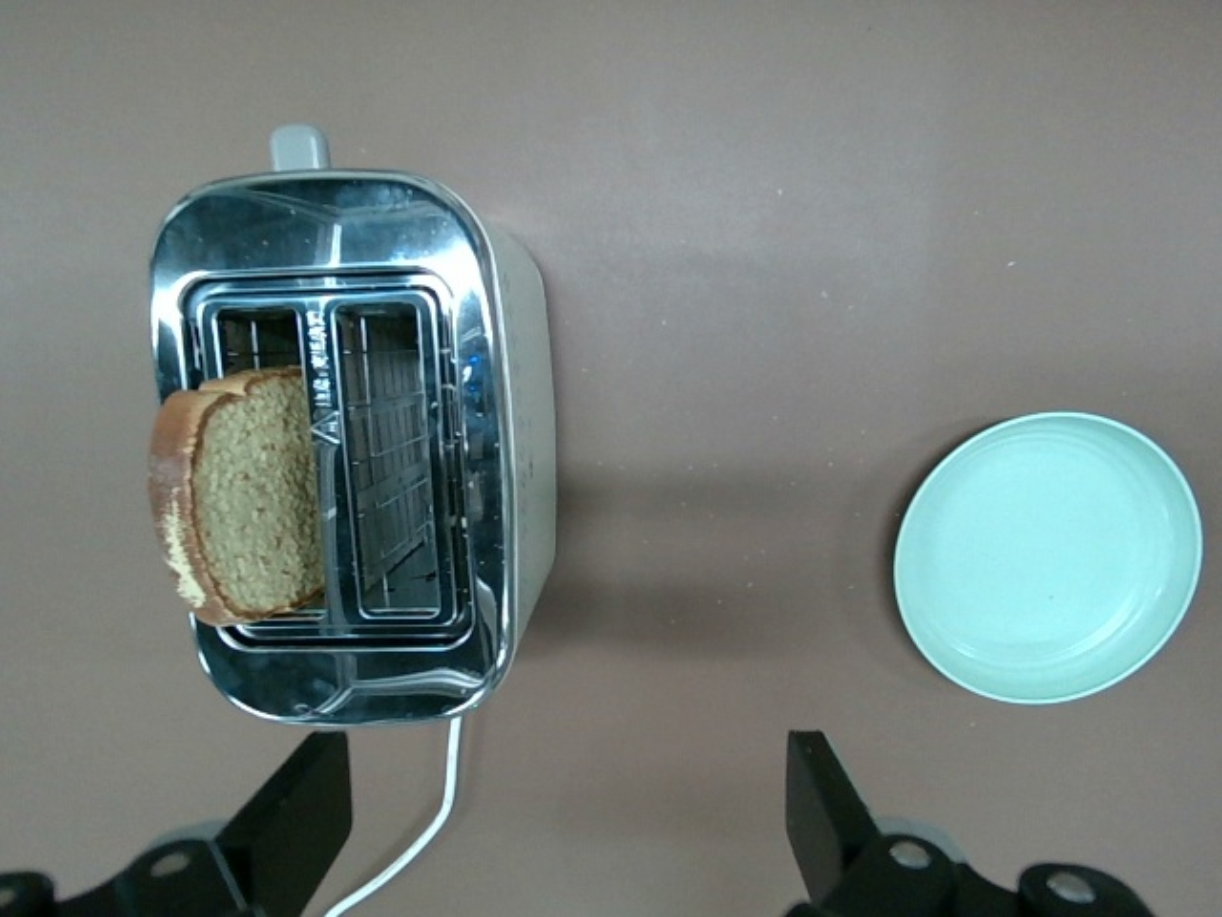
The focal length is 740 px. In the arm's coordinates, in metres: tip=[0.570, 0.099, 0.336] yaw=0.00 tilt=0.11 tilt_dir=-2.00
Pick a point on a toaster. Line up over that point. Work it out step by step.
Toaster: at (363, 277)
Where the gripper would land: (625, 462)
Gap right in the picture ~ -0.101 m
Gap up in the picture ~ 0.113 m
Picture right, in the arm's axes = (cos(yaw), sin(yaw)) = (cos(0.00), sin(0.00)) = (1.000, 0.000)
Picture up, in the arm's axes = (-sin(yaw), cos(yaw)) = (0.000, 1.000)
Move = gap right * picture right + gap up * picture up = -0.101 * (1.000, 0.000) + 0.113 * (0.000, 1.000) = (-0.101, 0.113) m
New position = tip + move = (0.570, 0.099) + (-0.101, 0.113) = (0.469, 0.212) m
Length of the move = sqrt((-0.101)**2 + 0.113**2) = 0.152 m
Lined up before the move (within 0.02 m)? 0.152 >= 0.02, so no
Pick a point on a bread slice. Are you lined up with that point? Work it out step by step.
Bread slice: at (231, 457)
Where the gripper would land: (625, 462)
Gap right in the picture ~ -0.152 m
Gap up in the picture ~ 0.043 m
Picture right, in the arm's axes = (cos(yaw), sin(yaw)) = (cos(0.00), sin(0.00)) = (1.000, 0.000)
Picture up, in the arm's axes = (-sin(yaw), cos(yaw)) = (0.000, 1.000)
Move = gap right * picture right + gap up * picture up = -0.152 * (1.000, 0.000) + 0.043 * (0.000, 1.000) = (-0.152, 0.043) m
New position = tip + move = (0.570, 0.099) + (-0.152, 0.043) = (0.418, 0.142) m
Length of the move = sqrt((-0.152)**2 + 0.043**2) = 0.158 m
Lined up (within 0.02 m)? 0.158 >= 0.02, so no
